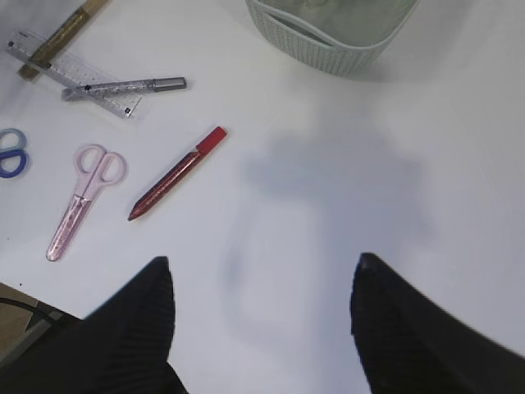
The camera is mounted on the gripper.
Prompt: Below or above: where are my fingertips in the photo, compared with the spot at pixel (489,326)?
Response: above

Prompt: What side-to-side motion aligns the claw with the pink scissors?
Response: 17.8 cm left

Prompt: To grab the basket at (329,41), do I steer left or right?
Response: right

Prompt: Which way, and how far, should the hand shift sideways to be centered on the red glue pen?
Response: 7.8 cm left

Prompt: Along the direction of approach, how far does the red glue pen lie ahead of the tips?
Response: around 27.4 cm

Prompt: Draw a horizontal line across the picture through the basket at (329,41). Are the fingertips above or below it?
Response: below

